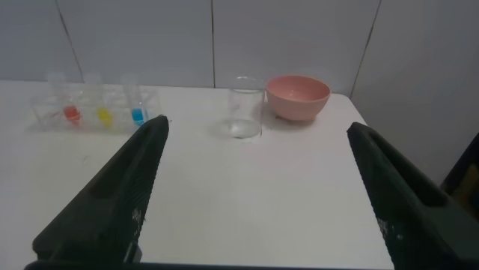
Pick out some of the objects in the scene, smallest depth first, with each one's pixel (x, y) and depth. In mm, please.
- clear glass beaker: [245, 103]; 536 mm
- clear test tube rack: [47, 109]; 599 mm
- pink bowl: [290, 97]; 618 mm
- test tube: [94, 90]; 699 mm

